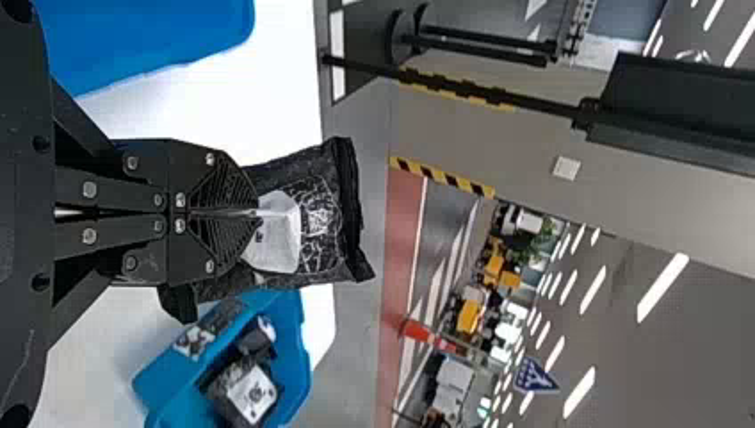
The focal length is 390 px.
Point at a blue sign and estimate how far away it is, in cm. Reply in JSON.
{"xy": [533, 380], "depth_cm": 441.9}
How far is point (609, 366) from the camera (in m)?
4.65
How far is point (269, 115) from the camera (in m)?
0.49
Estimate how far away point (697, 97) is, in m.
1.25
